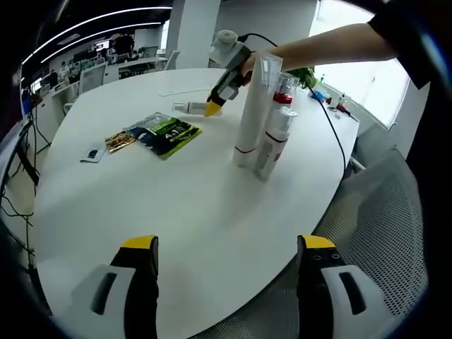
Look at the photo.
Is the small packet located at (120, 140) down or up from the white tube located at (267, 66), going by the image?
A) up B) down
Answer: B
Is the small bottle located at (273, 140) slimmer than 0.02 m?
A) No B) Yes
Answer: A
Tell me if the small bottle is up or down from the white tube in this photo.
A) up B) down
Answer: B
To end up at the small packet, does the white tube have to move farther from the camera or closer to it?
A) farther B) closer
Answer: A
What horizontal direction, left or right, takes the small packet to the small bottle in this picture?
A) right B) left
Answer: A
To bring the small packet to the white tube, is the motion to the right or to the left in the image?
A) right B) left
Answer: A
